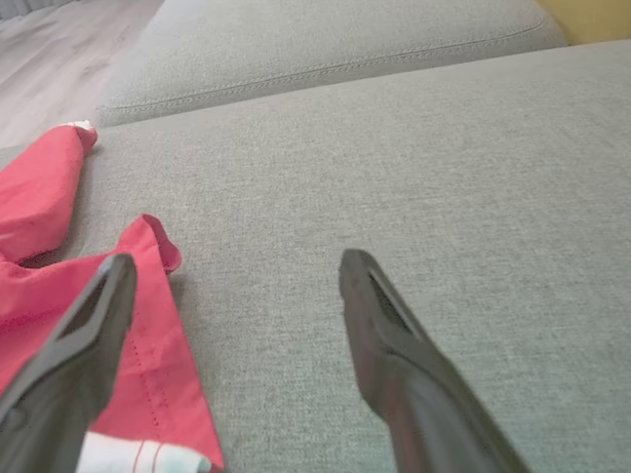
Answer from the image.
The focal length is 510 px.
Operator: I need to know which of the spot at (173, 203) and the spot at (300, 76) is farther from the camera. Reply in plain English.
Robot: The spot at (300, 76) is farther.
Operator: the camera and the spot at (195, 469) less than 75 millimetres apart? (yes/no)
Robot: No.
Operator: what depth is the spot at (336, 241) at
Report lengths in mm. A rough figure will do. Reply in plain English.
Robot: Depth: 229 millimetres.
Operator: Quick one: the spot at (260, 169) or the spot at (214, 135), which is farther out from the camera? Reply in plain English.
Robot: I'd go with the spot at (214, 135).
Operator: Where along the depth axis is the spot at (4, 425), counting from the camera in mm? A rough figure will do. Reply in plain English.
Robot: 62 millimetres from the camera.
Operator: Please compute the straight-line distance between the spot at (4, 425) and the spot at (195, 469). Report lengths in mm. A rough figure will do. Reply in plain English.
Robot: I get 78 millimetres.
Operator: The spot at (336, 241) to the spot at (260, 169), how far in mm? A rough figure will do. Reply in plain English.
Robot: My estimate is 81 millimetres.
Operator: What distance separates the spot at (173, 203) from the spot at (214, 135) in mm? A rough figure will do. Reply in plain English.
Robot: Around 86 millimetres.
